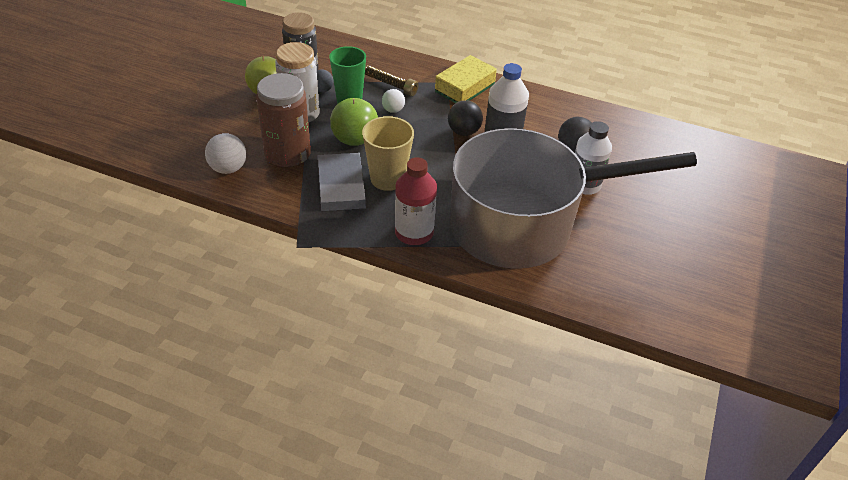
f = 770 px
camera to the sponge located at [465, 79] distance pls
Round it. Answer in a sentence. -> Looking through the camera, the sponge located at [465, 79] is about 1.4 m away.
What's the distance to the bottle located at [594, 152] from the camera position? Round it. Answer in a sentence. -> The depth at the bottle located at [594, 152] is 1.2 m.
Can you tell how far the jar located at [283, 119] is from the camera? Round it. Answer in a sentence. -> From the viewpoint of this photo, the jar located at [283, 119] is 1.2 m away.
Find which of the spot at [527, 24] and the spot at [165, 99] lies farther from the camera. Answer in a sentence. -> Of the spot at [527, 24] and the spot at [165, 99], the more distant from the viewpoint is the spot at [527, 24].
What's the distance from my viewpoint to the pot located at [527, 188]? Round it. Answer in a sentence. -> In camera coordinates, the pot located at [527, 188] has a depth of 1.3 m.
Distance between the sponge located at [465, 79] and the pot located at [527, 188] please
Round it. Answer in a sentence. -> The actual distance between the sponge located at [465, 79] and the pot located at [527, 188] is close to 0.3 m.
